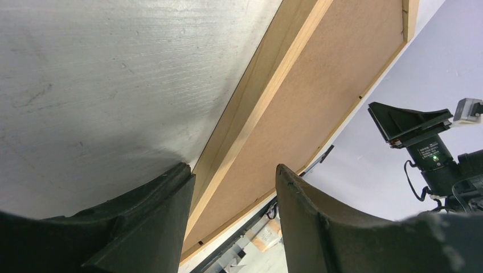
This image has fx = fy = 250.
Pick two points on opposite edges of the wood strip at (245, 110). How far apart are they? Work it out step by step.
Real size ~ 2.0 cm
Edges: (229, 101), (259, 119)
Size in the image = sqrt((259 - 229)**2 + (119 - 101)**2) = 35 px
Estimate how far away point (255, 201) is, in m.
0.38
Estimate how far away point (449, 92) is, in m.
0.62
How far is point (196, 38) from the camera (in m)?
0.09
